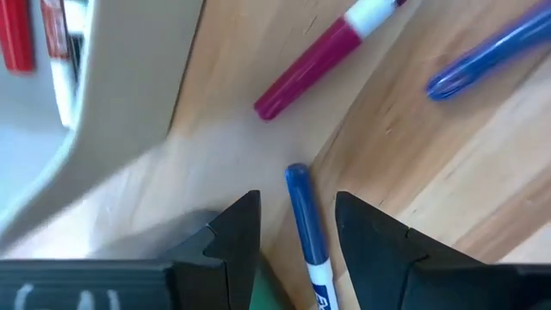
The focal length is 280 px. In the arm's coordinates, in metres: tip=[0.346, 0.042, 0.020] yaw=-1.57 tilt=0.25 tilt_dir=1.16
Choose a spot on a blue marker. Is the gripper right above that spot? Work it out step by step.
Blue marker: pixel (303, 226)
Going straight down, the gripper lands at: (306, 197)
Error right in the picture ≈ -0.001 m
Error up in the picture ≈ -0.014 m
Picture right, in the arm's axes = (cos(yaw), sin(yaw)) = (cos(-1.57), sin(-1.57)) = (0.001, -1.000)
Picture up, in the arm's axes = (-sin(yaw), cos(yaw)) = (1.000, 0.001)
Move = error right · picture right + error up · picture up = -0.001 · (0.001, -1.000) + (-0.014) · (1.000, 0.001) = (-0.014, 0.001) m
New position = tip + move = (0.346, 0.042) + (-0.014, 0.001) = (0.332, 0.043) m
Distance to move = √((-0.014)² + 0.001²) = 0.014 m
Lined up (within 0.02 m)? 0.014 < 0.02, so yes
